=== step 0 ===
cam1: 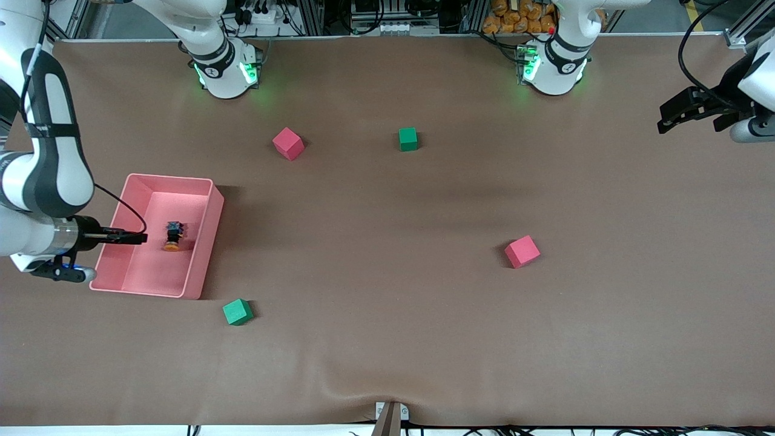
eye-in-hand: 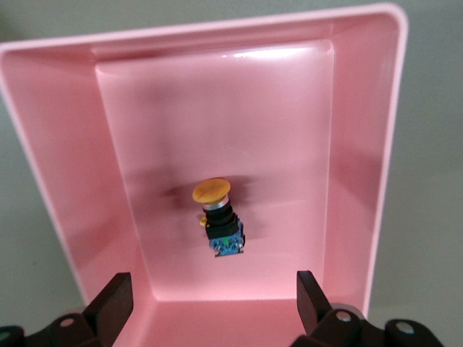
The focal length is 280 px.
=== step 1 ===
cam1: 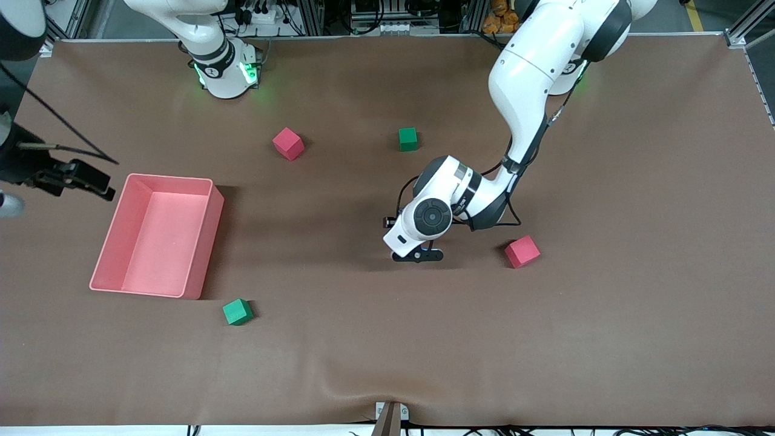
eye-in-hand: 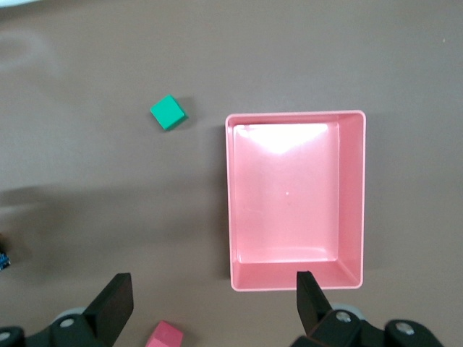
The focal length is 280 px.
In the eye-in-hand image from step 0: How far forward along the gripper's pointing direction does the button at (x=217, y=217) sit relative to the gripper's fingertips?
About 0.124 meters

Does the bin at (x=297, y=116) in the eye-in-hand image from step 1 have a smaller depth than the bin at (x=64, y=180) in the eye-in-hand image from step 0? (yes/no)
No

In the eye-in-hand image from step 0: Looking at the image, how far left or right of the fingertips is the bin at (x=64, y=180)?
Left: 0.127 meters

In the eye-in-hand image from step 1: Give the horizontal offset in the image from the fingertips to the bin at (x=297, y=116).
Right: 0.131 meters

